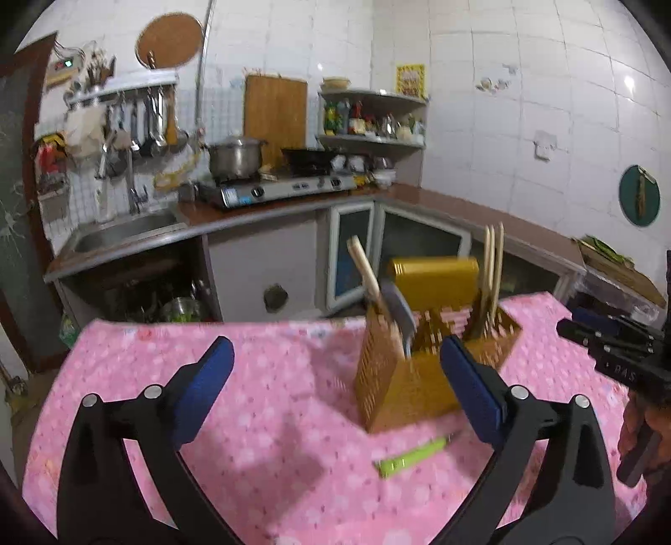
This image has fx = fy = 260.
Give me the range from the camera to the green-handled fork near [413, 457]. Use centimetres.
20.0cm from the camera.

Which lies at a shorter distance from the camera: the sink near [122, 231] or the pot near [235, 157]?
The sink is nearer the lens.

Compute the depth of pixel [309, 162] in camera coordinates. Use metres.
Approximately 1.227m.

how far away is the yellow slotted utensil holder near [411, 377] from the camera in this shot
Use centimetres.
I'd estimate 19.2cm.

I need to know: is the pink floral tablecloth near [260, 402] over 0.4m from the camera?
No.

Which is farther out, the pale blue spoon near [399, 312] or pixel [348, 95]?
Pixel [348, 95] sits farther back.

